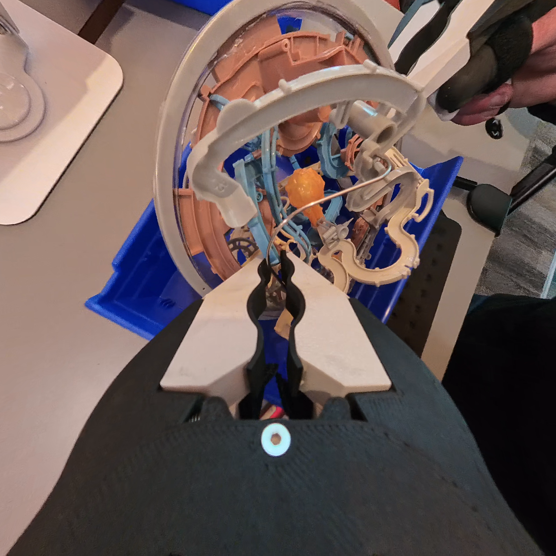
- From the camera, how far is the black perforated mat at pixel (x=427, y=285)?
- About 11.7 in
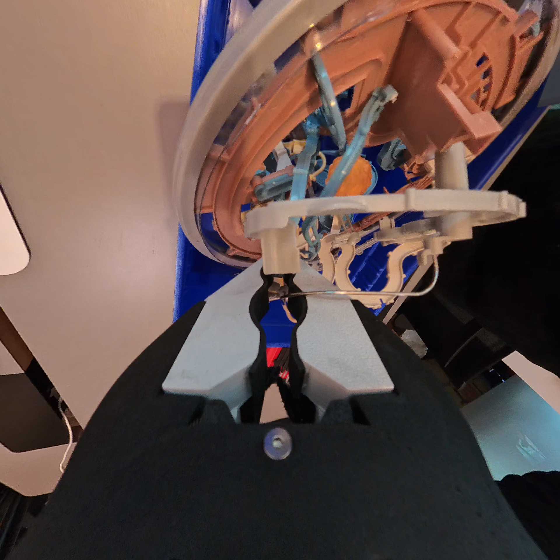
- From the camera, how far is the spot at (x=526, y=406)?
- About 66.5 in
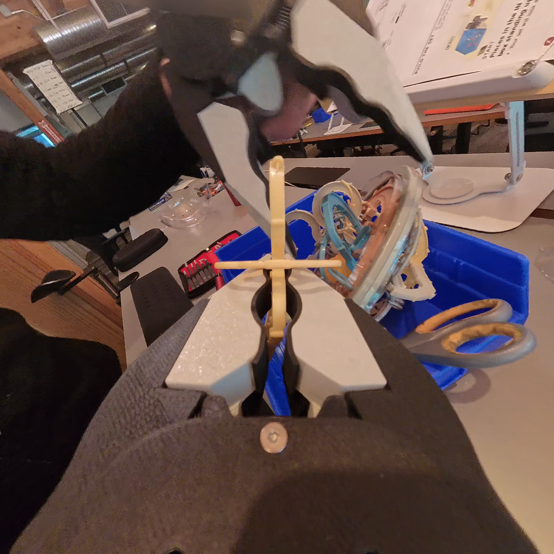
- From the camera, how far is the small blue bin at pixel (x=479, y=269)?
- About 7.9 in
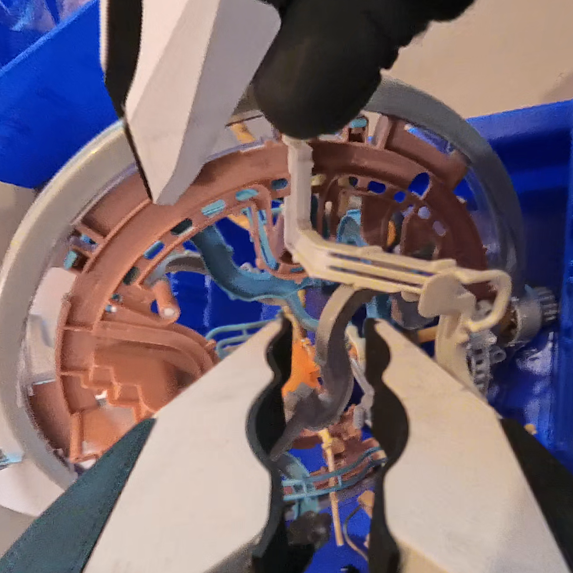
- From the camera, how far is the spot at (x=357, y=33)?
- About 3.8 in
